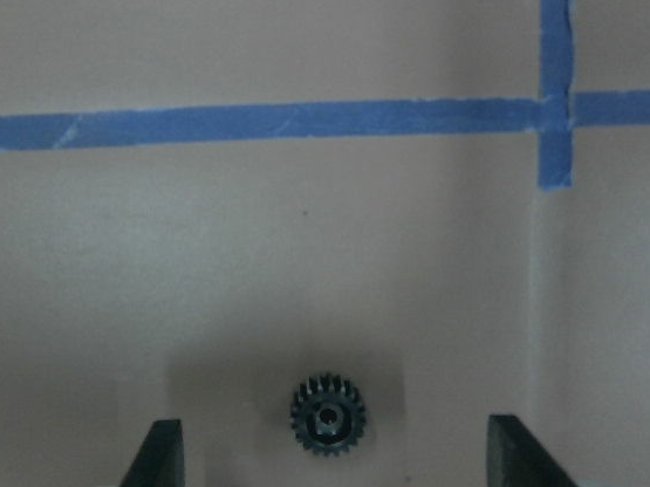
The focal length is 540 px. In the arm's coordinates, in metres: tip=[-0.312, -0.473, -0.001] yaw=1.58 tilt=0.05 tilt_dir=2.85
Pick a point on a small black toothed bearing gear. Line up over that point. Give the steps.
Small black toothed bearing gear: pixel (327, 411)
Spot straight below the gripper: (332, 432)
Offset right in the image ≈ -0.001 m
Offset up in the image ≈ 0.006 m
Image right, in the arm's axes = (cos(yaw), sin(yaw)) = (cos(1.58), sin(1.58)) = (-0.009, 1.000)
Image up, in the arm's axes = (-sin(yaw), cos(yaw)) = (-1.000, -0.009)
Move = offset right × image right + offset up × image up = -0.001 × (-0.009, 1.000) + 0.006 × (-1.000, -0.009) = (-0.006, -0.001) m
Goal = tip + move = (-0.312, -0.473) + (-0.006, -0.001) = (-0.318, -0.474) m
Length of the move = √((-0.006)² + (-0.001)²) = 0.006 m
Lined up to begin with (within 0.02 m)? 0.006 < 0.02, so yes
